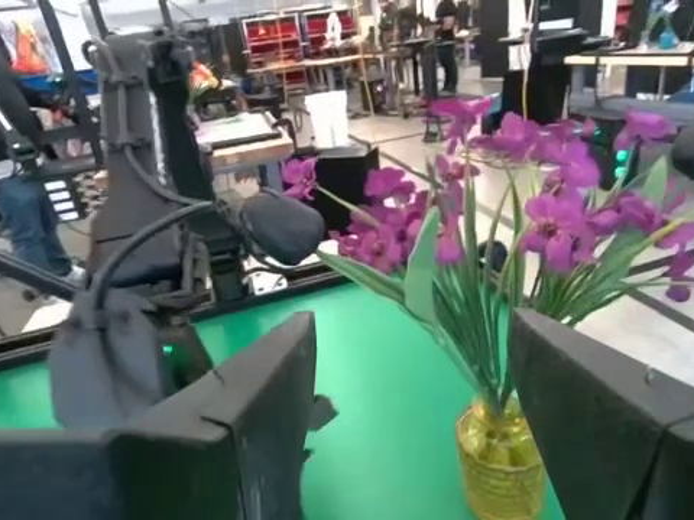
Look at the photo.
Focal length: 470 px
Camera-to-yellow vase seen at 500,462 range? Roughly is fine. About 1 ft
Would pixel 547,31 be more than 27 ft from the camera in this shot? No
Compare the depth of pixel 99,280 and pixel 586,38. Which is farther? Pixel 586,38
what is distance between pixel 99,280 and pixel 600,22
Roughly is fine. About 13 ft
